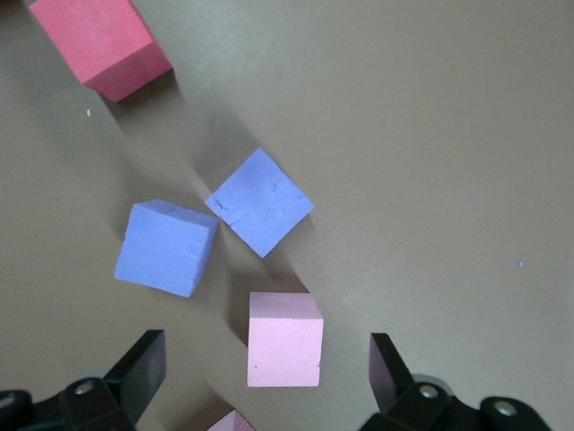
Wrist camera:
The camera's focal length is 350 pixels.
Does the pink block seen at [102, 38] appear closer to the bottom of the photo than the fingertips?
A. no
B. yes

A

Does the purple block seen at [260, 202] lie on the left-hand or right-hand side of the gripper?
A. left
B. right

A

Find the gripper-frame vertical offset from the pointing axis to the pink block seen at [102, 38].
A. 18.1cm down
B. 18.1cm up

B

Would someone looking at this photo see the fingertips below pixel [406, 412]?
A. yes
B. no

B

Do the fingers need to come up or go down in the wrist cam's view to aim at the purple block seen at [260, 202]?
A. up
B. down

A

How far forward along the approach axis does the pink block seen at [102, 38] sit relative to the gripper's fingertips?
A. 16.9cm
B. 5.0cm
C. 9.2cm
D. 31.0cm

C

